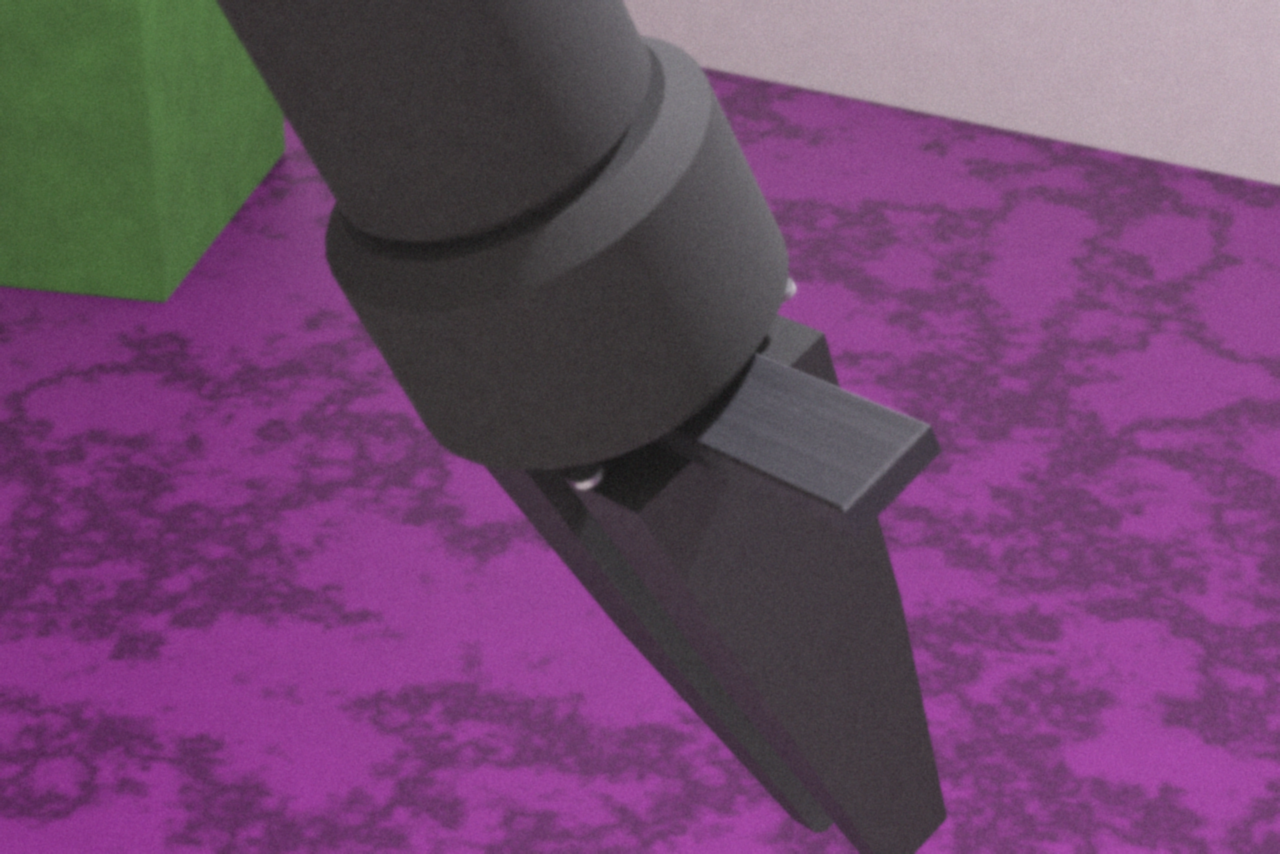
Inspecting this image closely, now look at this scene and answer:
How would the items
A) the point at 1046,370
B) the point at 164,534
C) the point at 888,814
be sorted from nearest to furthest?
1. the point at 888,814
2. the point at 164,534
3. the point at 1046,370

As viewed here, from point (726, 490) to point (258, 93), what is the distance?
300.9cm

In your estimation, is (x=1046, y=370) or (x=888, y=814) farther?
(x=1046, y=370)

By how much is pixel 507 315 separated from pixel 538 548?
7.506ft

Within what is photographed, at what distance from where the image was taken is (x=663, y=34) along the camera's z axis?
12.293 feet

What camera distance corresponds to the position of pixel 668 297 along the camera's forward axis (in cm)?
38.1

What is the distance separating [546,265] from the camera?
37.2 centimetres

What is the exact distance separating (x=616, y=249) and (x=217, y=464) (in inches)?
96.85

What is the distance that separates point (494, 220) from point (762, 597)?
83 millimetres

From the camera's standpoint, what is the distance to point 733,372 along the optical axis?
39.3cm

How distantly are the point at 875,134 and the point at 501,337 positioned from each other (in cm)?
320.1

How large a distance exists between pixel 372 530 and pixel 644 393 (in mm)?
2316

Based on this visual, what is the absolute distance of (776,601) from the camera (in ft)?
1.393

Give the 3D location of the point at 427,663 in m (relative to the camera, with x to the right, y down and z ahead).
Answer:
(-0.192, 0.214, 2.486)

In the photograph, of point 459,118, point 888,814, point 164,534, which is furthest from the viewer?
point 164,534

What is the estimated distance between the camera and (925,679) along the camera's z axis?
246.8 cm

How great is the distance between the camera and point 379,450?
282.2 centimetres

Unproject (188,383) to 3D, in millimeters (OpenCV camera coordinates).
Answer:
(-484, -47, 2945)

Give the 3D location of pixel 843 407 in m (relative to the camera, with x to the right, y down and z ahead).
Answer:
(0.029, -0.003, 0.386)

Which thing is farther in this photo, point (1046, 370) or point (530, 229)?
point (1046, 370)

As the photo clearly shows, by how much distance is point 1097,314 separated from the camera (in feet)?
10.169

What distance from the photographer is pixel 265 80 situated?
373 millimetres
